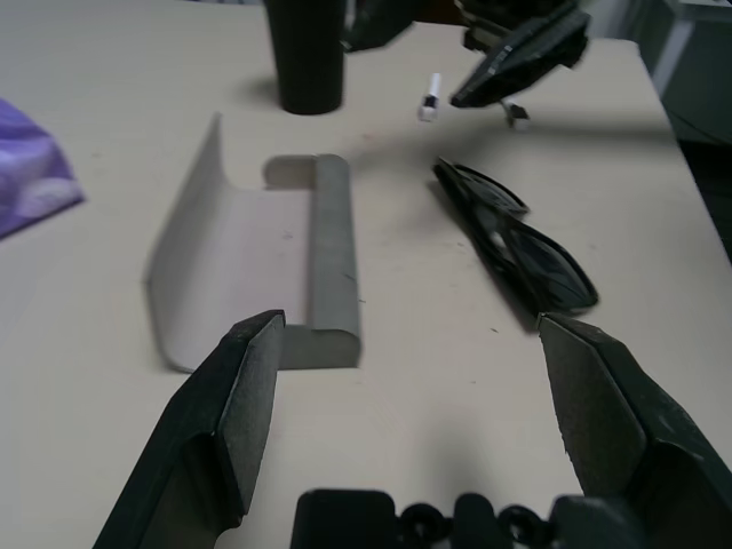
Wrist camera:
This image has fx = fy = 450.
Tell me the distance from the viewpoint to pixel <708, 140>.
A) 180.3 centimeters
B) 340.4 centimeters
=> A
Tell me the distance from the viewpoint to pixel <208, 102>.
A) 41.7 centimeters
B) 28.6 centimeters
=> A
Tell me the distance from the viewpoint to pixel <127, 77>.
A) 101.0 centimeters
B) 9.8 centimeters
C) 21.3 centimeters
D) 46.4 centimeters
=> D
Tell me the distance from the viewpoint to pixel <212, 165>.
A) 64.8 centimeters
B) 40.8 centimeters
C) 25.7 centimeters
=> C
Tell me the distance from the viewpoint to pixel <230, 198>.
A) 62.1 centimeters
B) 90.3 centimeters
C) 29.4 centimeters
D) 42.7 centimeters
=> C
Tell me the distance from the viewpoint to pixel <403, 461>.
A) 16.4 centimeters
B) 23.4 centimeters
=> A
